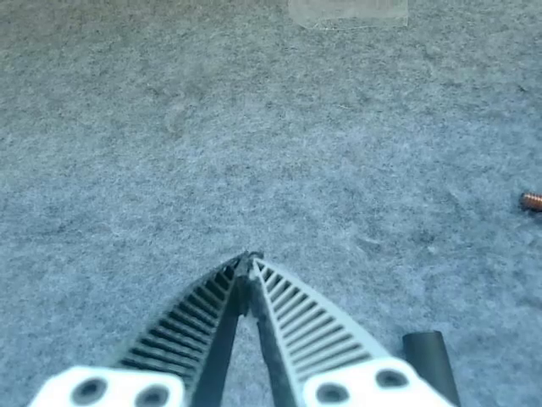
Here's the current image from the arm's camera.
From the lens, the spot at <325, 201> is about 22.6 centimetres away.
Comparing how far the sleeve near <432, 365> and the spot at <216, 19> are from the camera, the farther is the spot at <216, 19>.
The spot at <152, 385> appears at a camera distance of 7.1 centimetres.
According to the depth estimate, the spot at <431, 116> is 24.8 centimetres from the camera.
